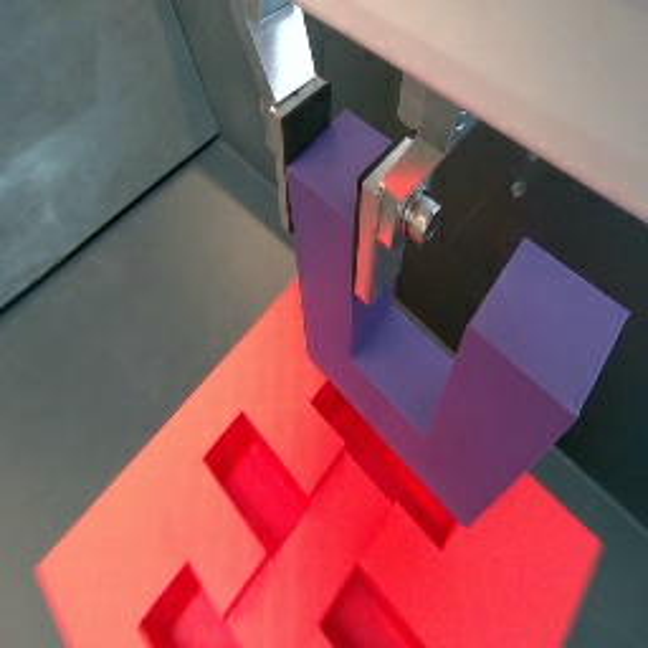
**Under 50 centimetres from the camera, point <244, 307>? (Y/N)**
Y

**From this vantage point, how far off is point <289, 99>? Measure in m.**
About 0.132 metres from the camera.

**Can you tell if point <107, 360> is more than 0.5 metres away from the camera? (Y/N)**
N

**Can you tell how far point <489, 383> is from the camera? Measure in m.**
Maybe 0.116 metres.

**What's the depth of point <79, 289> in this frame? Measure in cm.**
Its depth is about 38.1 centimetres.

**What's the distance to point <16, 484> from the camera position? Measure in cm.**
Somewhere near 30.4 centimetres.

